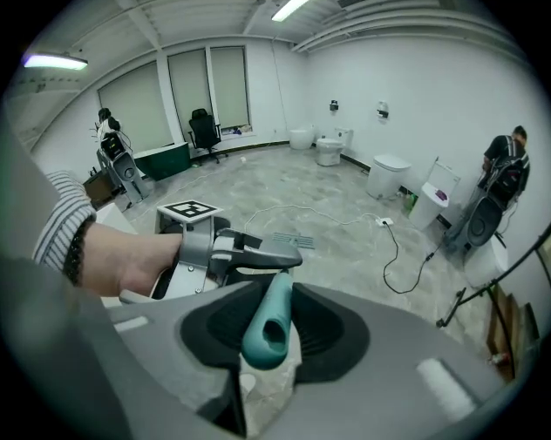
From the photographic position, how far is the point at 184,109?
2.01 meters

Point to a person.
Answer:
(506, 165)

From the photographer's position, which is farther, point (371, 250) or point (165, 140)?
point (165, 140)

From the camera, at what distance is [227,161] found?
2475 mm

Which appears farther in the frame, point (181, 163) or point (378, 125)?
point (181, 163)

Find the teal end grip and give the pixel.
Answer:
[268, 321]

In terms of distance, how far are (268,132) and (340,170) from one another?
214.4 centimetres

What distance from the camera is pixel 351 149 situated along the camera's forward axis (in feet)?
7.47

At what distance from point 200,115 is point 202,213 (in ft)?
11.02

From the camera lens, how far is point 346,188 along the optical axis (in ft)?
5.34

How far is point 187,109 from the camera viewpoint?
2039 millimetres

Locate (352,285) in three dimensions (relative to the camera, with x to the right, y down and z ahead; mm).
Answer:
(517, 442, 760)

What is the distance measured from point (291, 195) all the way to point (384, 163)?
46.29 inches

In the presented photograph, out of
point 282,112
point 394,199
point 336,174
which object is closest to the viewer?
point 394,199

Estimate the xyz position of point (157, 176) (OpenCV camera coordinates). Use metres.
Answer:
(-2.386, -0.869, 2.059)

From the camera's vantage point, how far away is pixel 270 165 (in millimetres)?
2214

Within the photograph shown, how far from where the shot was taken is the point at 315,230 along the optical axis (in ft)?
3.68

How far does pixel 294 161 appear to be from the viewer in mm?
2335

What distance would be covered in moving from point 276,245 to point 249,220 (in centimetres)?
109.5
